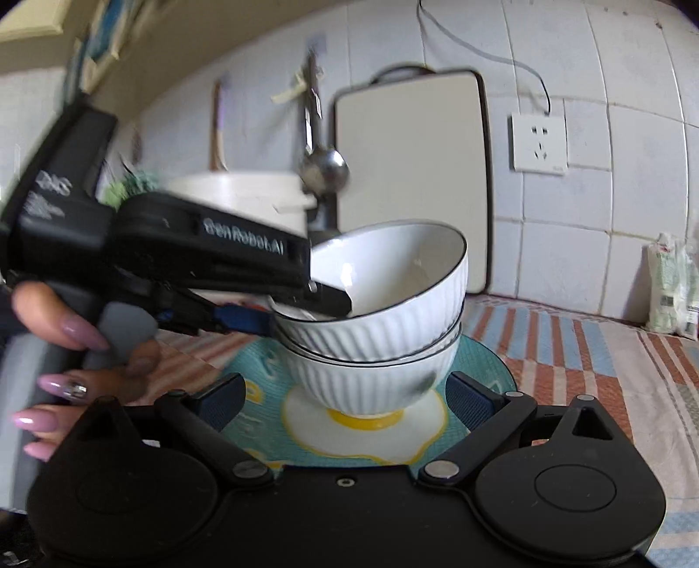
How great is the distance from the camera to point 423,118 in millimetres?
451

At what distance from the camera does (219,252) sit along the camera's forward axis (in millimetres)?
113

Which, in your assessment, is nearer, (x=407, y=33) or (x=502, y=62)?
(x=502, y=62)

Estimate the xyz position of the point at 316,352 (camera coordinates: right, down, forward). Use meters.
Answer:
(-0.014, 0.024, 0.158)

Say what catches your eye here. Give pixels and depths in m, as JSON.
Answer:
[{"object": "bottom bowl", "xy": [371, 379], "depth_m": 0.156}, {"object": "fried-egg design", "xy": [367, 433], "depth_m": 0.193}, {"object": "top bowl", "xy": [393, 288], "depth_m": 0.222}]

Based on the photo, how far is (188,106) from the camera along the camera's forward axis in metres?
0.776

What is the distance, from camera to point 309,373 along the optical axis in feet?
0.548

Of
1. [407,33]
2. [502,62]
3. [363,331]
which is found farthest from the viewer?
[407,33]

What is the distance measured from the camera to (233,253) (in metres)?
0.117

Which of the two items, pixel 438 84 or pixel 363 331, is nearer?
pixel 363 331

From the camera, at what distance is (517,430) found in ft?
0.230

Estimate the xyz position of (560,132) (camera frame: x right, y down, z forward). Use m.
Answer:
(0.324, -0.256, 0.359)

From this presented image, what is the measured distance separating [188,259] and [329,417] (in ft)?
0.468

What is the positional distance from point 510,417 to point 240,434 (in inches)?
6.01

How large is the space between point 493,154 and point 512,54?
186mm

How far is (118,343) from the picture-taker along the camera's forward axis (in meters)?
0.122

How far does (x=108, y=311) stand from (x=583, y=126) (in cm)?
58.0

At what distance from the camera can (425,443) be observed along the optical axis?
0.594 feet
